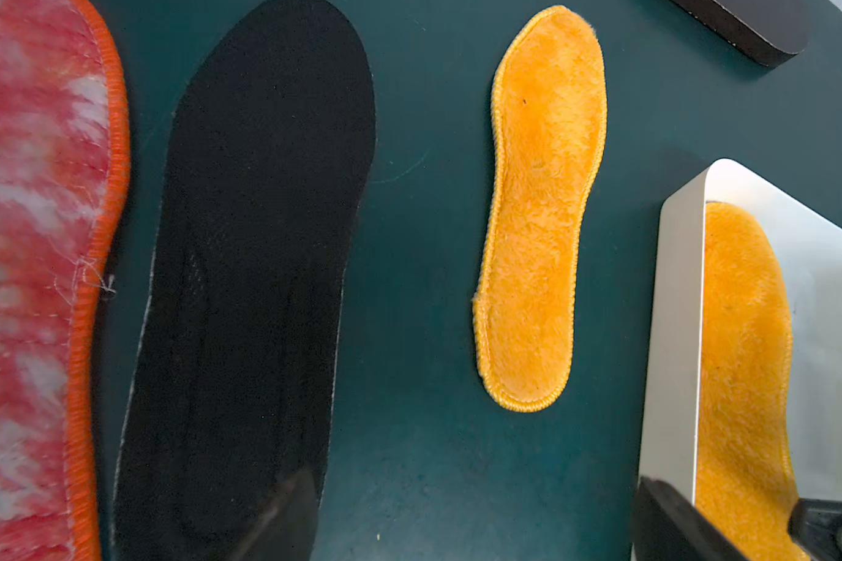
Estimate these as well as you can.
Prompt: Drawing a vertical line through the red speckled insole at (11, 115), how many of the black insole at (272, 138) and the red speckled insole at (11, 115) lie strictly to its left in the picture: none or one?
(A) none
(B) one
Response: (A)

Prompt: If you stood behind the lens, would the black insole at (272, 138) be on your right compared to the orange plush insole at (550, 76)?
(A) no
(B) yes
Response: (A)

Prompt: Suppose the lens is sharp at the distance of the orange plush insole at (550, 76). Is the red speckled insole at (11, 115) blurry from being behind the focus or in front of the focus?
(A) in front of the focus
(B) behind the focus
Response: (A)

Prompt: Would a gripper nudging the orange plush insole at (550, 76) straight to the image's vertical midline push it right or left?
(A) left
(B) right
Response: (A)

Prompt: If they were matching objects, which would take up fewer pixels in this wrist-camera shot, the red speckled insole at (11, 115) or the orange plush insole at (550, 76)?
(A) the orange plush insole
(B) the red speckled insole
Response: (A)

